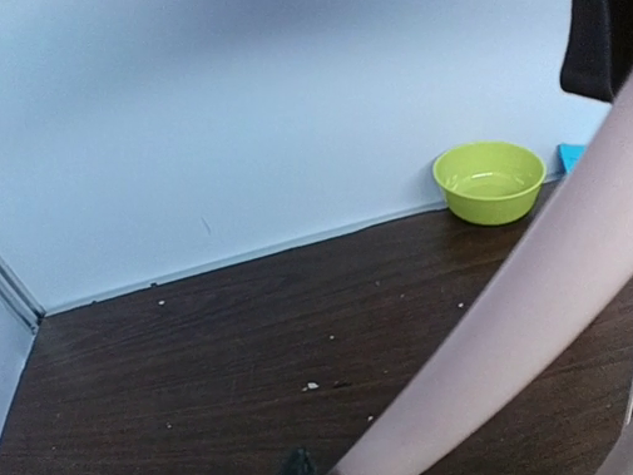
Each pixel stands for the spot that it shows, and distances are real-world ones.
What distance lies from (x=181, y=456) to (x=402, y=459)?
292mm

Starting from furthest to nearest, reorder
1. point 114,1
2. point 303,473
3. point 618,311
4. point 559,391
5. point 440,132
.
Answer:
point 440,132, point 114,1, point 618,311, point 559,391, point 303,473

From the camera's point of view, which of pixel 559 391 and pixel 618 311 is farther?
pixel 618 311

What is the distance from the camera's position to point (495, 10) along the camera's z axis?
1.149 ft

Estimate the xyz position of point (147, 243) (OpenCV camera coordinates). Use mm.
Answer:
(-202, 7, 477)

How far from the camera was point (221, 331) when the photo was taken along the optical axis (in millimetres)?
385

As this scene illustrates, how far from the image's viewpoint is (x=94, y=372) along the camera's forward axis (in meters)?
0.383

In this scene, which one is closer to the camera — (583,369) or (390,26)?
(583,369)

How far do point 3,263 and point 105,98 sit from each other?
0.956ft

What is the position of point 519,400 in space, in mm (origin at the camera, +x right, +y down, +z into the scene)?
(140, 113, 254)

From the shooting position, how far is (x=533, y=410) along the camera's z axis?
24.5 centimetres

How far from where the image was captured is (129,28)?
13.44 inches

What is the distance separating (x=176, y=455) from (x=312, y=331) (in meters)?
0.157

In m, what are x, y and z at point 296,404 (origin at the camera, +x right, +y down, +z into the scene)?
(-0.017, 0.126, 0.304)

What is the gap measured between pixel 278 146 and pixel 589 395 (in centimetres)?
35.8

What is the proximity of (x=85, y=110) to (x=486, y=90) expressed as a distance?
418mm

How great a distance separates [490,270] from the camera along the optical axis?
354mm

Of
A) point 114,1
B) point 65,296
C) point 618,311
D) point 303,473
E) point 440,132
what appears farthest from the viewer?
point 65,296

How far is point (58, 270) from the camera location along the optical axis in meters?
0.488

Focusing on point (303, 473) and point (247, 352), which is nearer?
point (303, 473)

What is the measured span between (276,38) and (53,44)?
8.94 inches

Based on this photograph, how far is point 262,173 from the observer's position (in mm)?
440

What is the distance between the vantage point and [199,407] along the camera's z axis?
32.2cm
